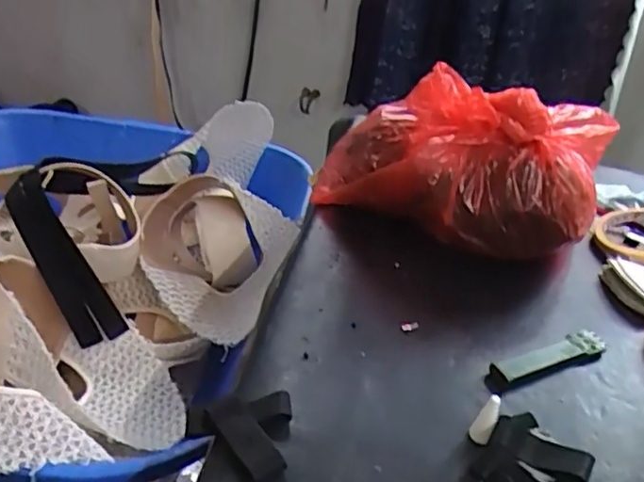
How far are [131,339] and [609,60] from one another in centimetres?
126.8

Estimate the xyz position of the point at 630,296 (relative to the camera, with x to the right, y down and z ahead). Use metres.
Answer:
(0.266, 0.048, 0.512)

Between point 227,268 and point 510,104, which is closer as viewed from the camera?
point 510,104

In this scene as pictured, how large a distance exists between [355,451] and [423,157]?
0.243 m

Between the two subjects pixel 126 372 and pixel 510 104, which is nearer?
pixel 510 104

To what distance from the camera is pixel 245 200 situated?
0.700 meters

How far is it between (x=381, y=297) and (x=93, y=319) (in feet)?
0.979

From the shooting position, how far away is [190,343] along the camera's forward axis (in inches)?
25.33

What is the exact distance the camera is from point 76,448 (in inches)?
17.18

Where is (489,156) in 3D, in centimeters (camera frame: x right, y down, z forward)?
(14.0, -7.0, 50.0)

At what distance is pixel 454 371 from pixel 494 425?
2.56 inches

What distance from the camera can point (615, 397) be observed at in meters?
0.424

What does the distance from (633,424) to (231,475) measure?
272 millimetres

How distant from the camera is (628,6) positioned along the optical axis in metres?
1.204

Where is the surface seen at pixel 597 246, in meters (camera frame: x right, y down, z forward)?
(0.274, 0.005, 0.592)

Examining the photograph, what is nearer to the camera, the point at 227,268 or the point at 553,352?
the point at 553,352

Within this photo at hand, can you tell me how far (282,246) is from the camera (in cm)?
68.8

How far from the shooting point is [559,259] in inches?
21.00

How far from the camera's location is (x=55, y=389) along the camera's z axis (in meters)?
0.498

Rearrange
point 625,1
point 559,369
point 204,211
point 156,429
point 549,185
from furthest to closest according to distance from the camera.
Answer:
point 625,1, point 204,211, point 156,429, point 549,185, point 559,369

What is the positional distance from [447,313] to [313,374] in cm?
12.9

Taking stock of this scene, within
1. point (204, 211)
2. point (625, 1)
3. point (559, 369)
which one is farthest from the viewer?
point (625, 1)

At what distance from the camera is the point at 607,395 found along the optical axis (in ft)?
1.389
